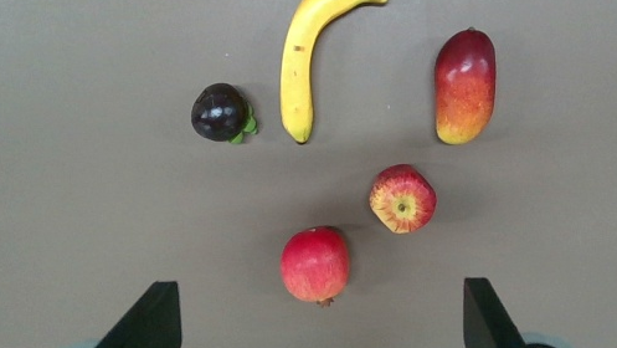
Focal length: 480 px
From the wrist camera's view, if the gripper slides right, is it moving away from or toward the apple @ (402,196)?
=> toward
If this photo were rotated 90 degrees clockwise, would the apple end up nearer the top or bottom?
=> bottom
